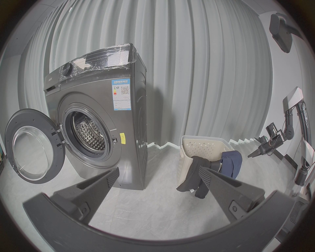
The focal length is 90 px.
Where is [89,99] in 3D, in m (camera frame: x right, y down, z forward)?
(-0.274, -0.108, 0.278)

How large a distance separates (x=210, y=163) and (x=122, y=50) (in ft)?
2.084

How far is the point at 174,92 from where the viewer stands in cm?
86.7

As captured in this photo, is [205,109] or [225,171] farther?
[205,109]

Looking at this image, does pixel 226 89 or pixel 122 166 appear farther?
pixel 226 89

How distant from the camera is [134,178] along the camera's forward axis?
46.2cm

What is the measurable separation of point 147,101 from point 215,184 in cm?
84.2

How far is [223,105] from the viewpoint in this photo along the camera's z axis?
0.884 meters

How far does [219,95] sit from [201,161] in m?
0.831

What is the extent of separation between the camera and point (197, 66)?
72.0 centimetres

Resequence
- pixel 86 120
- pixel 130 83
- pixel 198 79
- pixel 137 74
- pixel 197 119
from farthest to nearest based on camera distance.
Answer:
pixel 197 119, pixel 198 79, pixel 86 120, pixel 137 74, pixel 130 83

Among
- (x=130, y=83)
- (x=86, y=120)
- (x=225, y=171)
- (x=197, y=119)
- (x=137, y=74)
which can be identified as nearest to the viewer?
(x=130, y=83)

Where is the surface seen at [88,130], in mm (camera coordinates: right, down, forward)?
(-571, 43, 580)

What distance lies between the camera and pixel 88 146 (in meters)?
0.477

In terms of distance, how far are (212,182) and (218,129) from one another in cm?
120.5

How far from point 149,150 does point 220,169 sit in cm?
75.7

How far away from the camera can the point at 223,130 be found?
1.071m

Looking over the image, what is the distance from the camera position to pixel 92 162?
0.425m

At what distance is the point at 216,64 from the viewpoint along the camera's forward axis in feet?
2.259

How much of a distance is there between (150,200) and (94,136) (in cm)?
65.2

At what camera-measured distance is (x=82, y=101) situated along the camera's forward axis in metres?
0.286

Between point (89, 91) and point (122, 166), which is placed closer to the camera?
point (89, 91)

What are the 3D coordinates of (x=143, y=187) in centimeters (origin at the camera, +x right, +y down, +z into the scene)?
(-10.2, 42.9, 50.8)
